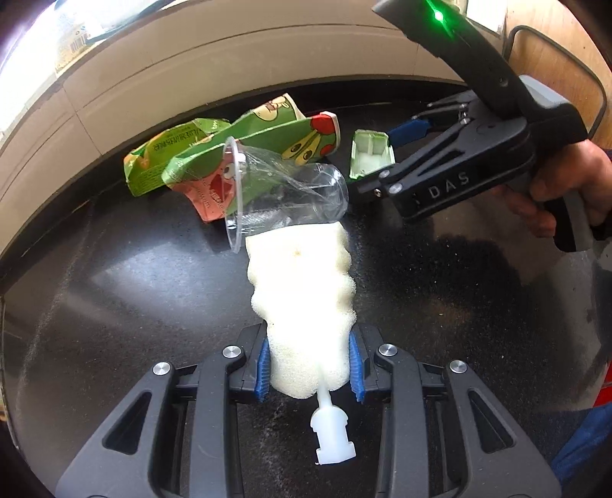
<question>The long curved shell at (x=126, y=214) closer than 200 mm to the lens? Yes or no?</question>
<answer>Not visible.</answer>
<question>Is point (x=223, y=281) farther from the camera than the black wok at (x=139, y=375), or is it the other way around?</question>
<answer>Not in view.</answer>
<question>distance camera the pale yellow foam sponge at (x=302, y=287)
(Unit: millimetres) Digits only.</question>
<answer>99</answer>
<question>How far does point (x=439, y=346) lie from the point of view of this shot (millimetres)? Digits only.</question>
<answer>125</answer>
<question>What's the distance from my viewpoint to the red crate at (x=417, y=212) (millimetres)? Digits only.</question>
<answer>Not in view.</answer>
